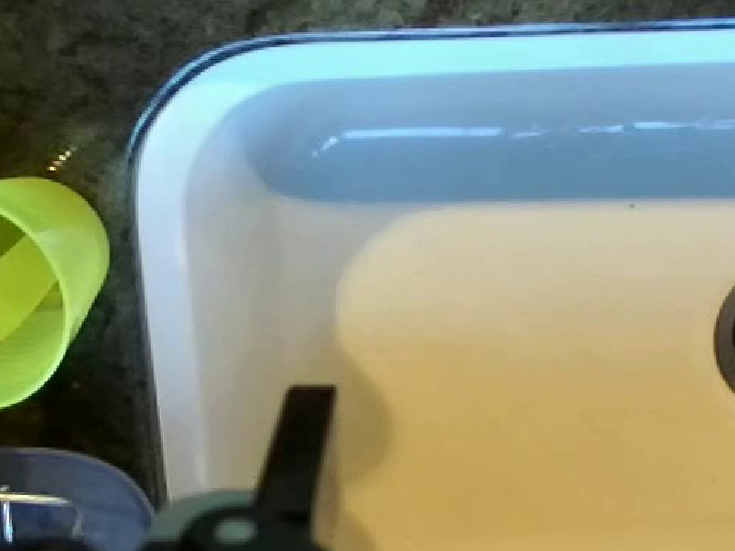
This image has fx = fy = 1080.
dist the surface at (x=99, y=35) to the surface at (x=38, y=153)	5.4cm
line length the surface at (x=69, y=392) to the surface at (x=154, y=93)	14.1cm
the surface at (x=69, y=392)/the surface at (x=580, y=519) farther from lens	the surface at (x=580, y=519)
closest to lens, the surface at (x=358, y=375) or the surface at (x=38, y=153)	the surface at (x=38, y=153)
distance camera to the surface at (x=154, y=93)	43.2cm
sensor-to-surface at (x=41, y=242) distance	35.7cm
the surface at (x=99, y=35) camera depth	42.6cm
